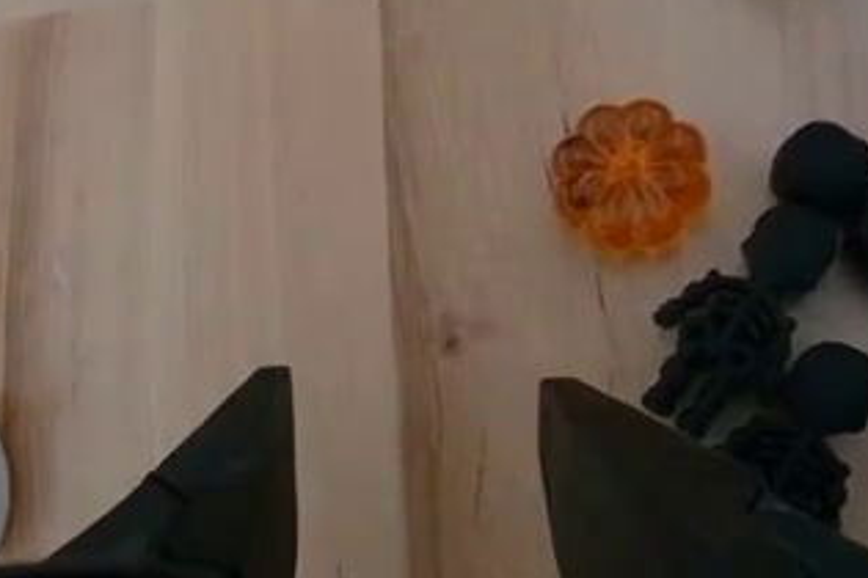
For the Halloween decoration to end up at the orange pumpkin, does it shift right or left?
left

Does the orange pumpkin exceed the width that fits between gripper fingers opened to 4.5 centimeters?
nope

